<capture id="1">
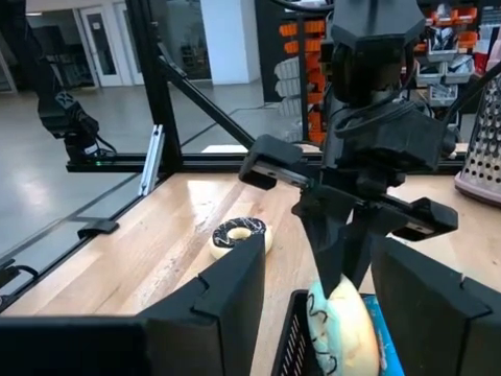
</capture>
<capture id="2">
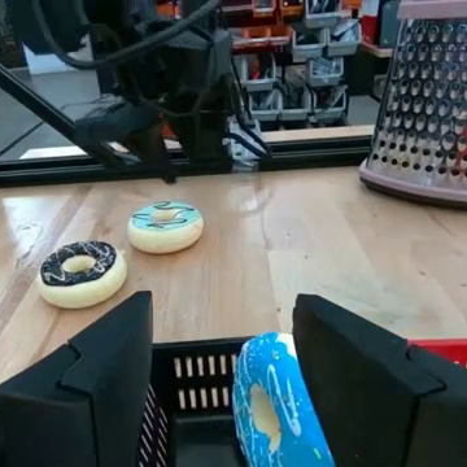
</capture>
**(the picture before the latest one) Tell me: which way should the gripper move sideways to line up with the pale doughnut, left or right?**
Right.

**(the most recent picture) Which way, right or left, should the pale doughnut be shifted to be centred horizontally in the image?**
Right.

